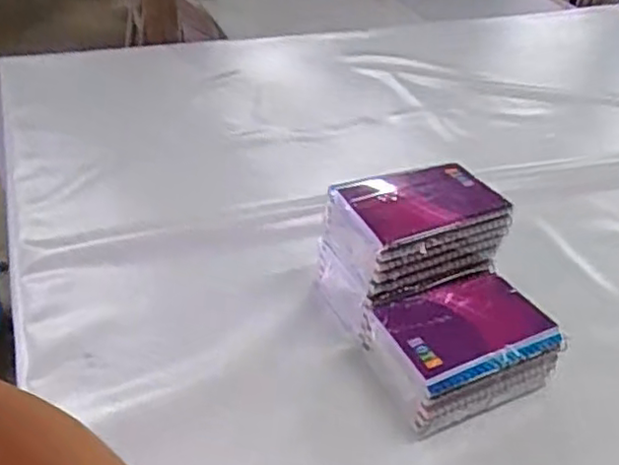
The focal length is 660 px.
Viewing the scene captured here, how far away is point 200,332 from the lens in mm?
587

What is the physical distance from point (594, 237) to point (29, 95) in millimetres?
809

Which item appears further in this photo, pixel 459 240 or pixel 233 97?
pixel 233 97

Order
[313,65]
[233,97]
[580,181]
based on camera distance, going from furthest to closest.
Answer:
[313,65], [233,97], [580,181]

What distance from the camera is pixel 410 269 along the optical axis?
0.542 metres

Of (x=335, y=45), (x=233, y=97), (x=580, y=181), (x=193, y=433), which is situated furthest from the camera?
(x=335, y=45)

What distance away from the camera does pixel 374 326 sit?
53.4 cm

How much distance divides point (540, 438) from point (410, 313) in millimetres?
139

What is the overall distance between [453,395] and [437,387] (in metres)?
0.024

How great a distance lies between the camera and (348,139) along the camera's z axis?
0.905 meters

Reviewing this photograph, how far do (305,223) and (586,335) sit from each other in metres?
0.299

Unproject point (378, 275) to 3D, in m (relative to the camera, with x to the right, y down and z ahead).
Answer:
(0.056, 0.035, 0.534)

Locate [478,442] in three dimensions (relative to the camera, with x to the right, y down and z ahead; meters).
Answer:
(0.130, 0.161, 0.503)

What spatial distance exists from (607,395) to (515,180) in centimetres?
32.7

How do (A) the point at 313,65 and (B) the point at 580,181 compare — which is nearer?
(B) the point at 580,181

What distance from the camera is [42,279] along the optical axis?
25.16 inches

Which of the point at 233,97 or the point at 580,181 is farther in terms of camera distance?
the point at 233,97

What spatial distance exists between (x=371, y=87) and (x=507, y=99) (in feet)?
0.698

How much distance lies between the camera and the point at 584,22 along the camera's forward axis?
4.341 feet

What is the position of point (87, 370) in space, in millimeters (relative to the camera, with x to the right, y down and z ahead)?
(-184, 115, 545)

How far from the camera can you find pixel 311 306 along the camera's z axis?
61.4 cm

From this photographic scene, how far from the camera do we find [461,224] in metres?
0.540

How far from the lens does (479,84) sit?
1065mm
